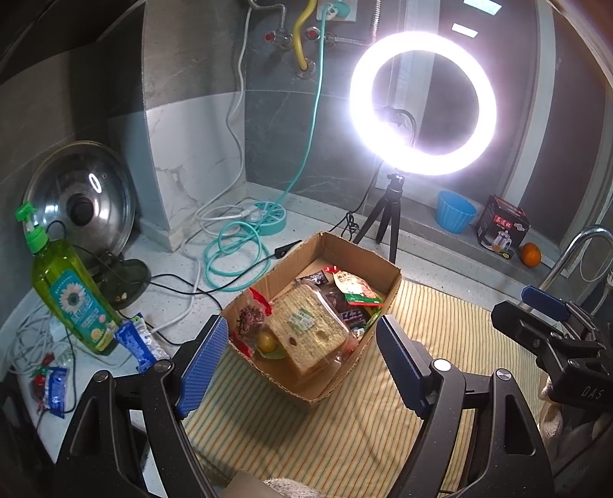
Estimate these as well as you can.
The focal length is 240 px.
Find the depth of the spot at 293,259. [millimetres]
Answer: About 386 millimetres.
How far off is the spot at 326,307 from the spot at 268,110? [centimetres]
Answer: roughly 49.0 centimetres
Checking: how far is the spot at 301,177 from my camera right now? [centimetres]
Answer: 58.9 centimetres, roughly.
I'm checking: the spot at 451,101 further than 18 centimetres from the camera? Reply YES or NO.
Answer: YES
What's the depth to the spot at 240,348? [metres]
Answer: The depth is 0.290 metres.
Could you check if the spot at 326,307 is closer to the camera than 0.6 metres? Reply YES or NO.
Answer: YES
